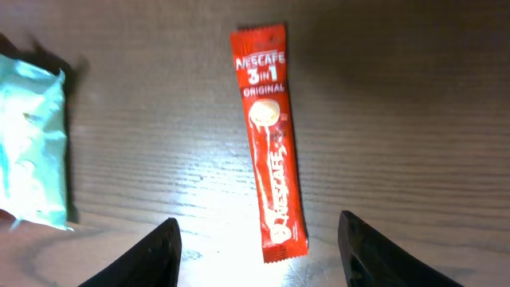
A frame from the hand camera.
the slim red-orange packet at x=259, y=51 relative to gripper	Right 0.1 inches / up 2.2 inches / forward 3.6 inches
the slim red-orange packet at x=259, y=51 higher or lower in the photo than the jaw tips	Higher
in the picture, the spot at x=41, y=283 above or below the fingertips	Below
